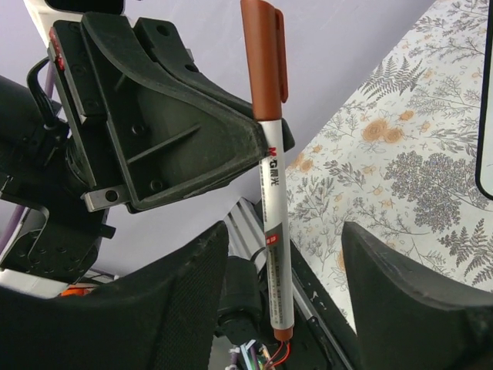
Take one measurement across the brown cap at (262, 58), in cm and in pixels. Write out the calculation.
Physical span: about 1.4 cm
Endpoints: (247, 61), (285, 56)
Span in the image = sqrt((285 - 247)^2 + (61 - 56)^2) = 38 px
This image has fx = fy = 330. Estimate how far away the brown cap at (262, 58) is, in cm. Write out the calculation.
Depth = focal length * physical span / span in the image = 330 * 1.4 / 38 = 12.2 cm
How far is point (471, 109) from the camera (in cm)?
44.7
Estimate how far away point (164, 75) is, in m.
0.157
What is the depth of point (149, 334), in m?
0.065
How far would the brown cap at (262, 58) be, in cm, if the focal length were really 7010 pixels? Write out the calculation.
Depth = focal length * physical span / span in the image = 7010 * 1.4 / 38 = 258.3 cm
